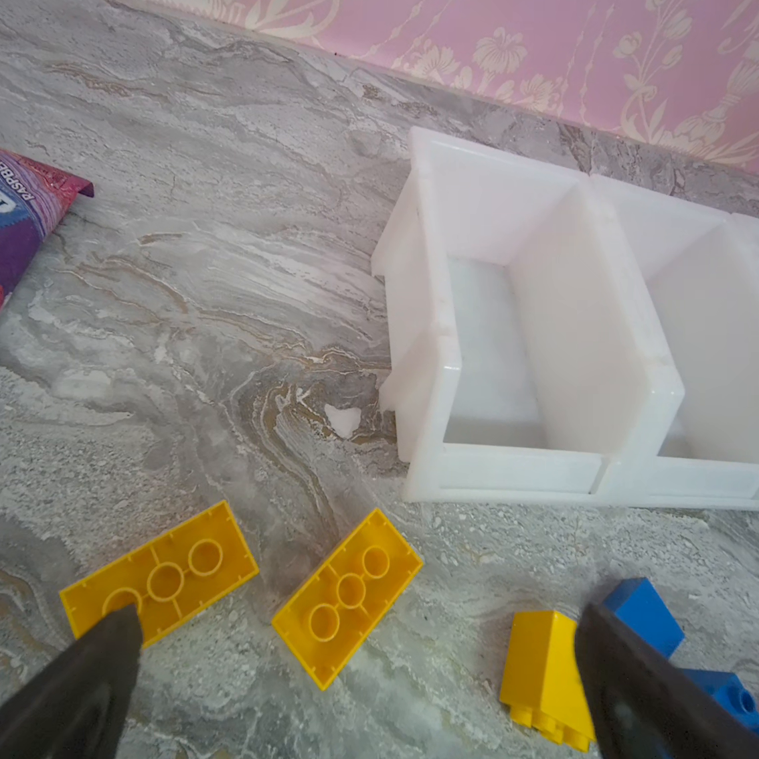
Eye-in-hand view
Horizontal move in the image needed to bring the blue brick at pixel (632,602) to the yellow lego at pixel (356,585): left.
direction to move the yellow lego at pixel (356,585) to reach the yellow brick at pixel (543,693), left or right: right
